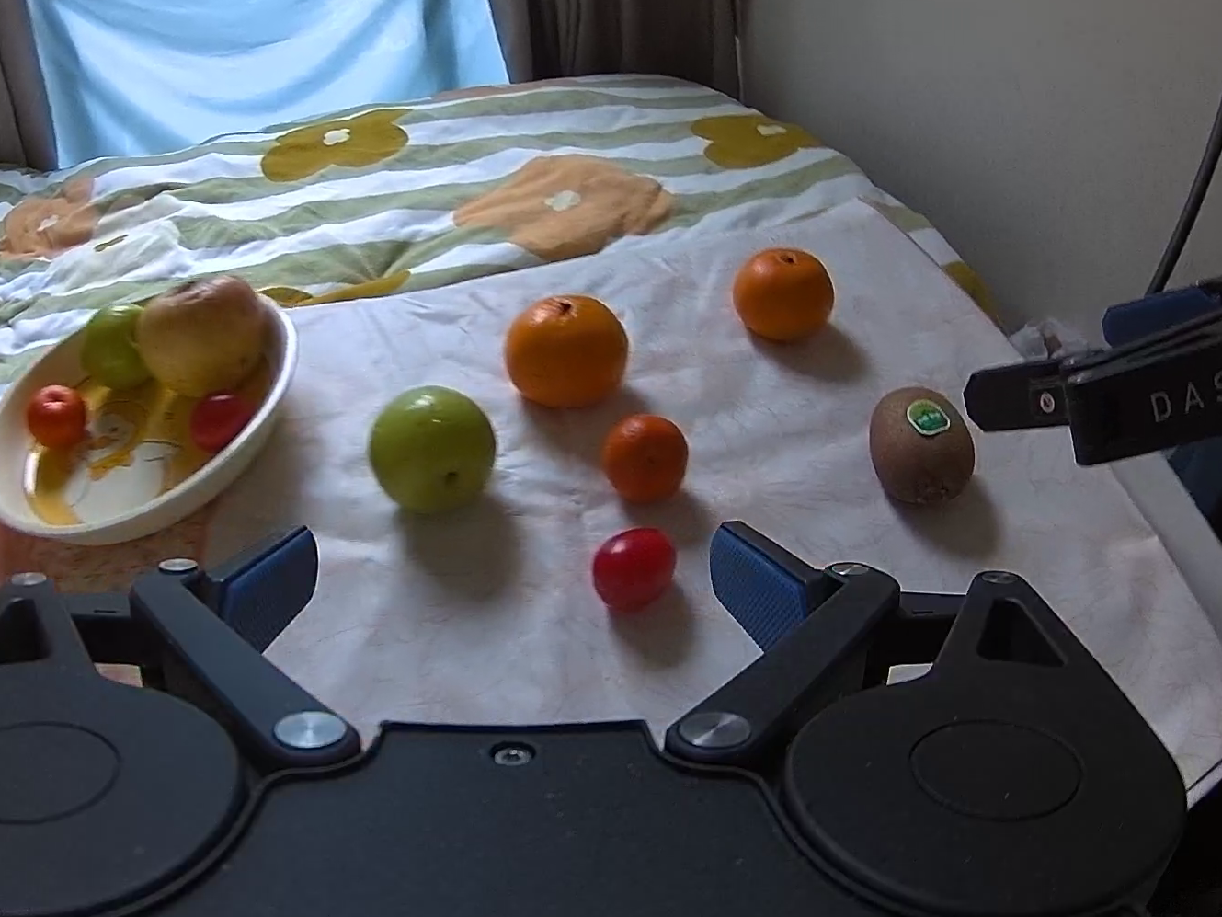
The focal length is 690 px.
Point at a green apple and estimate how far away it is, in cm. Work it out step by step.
Location: (432, 445)
Edge pixels: (373, 468), (491, 428)
Size in the image = sqrt((491 - 373)^2 + (468 - 428)^2) = 125 px
True size ≈ 5.1 cm
Depth = focal length * true size / size in the image = 690 * 5.1 / 125 = 28.2 cm
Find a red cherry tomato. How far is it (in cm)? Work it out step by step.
Location: (636, 562)
Edge pixels: (598, 593), (670, 542)
Size in the image = sqrt((670 - 598)^2 + (593 - 542)^2) = 88 px
True size ≈ 3.3 cm
Depth = focal length * true size / size in the image = 690 * 3.3 / 88 = 25.9 cm
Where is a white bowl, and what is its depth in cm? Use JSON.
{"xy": [151, 508], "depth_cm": 26.0}
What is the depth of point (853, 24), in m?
0.979
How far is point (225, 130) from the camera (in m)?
1.474
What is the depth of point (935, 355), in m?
0.336
